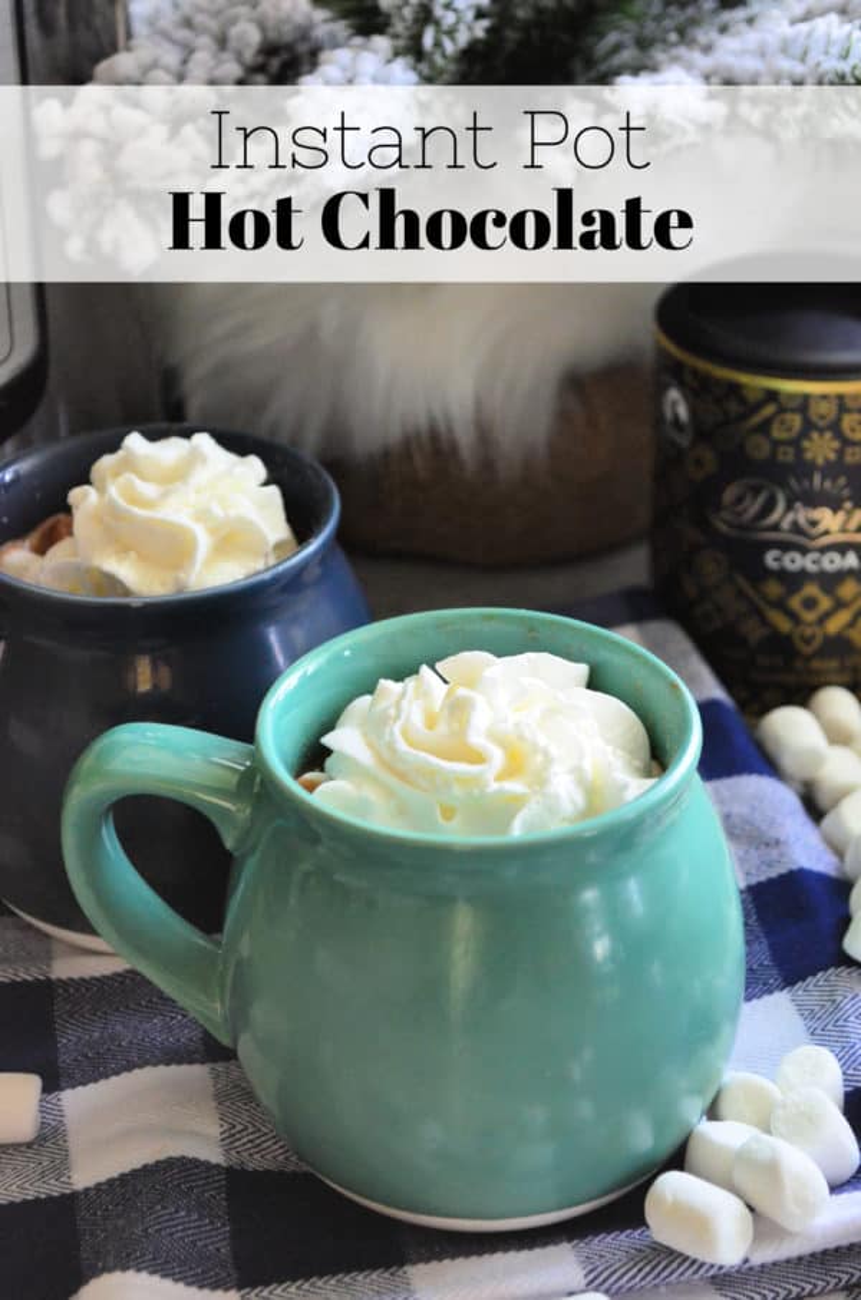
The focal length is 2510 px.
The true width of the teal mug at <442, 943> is 0.131 meters.
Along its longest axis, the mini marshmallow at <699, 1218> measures 0.021 meters.
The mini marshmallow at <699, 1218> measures 0.014 meters across.
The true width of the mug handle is 0.034 meters.
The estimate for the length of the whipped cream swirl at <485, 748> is 0.060 meters.
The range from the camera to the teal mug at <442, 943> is 0.448 meters.
